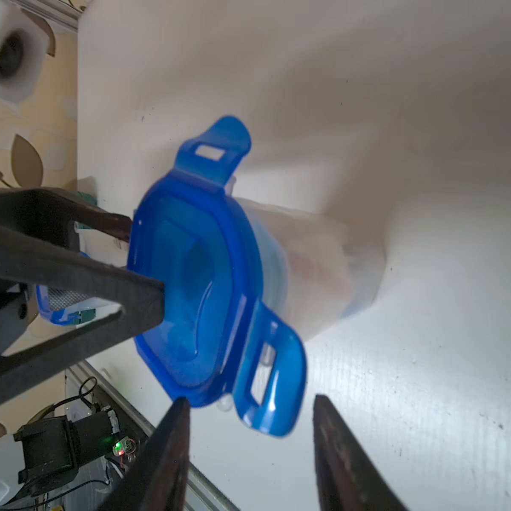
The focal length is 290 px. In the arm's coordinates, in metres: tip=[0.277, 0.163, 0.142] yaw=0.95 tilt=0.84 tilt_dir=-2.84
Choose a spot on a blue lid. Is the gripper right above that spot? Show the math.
Blue lid: pixel (193, 247)
Where the gripper would land: (248, 414)
Gap right in the image: about -0.031 m
Gap up in the image: about 0.052 m
Image right, in the arm's axes = (cos(yaw), sin(yaw)) = (cos(0.95), sin(0.95)) = (0.582, 0.813)
Image up, in the arm's axes = (-sin(yaw), cos(yaw)) = (-0.813, 0.582)
Move = gap right * image right + gap up * image up = -0.031 * (0.582, 0.813) + 0.052 * (-0.813, 0.582) = (-0.060, 0.005) m
New position = tip + move = (0.277, 0.163) + (-0.060, 0.005) = (0.217, 0.168) m
Length of the move = sqrt((-0.060)^2 + 0.005^2) = 0.060 m
Lined up (within 0.02 m)? 0.060 >= 0.02, so no
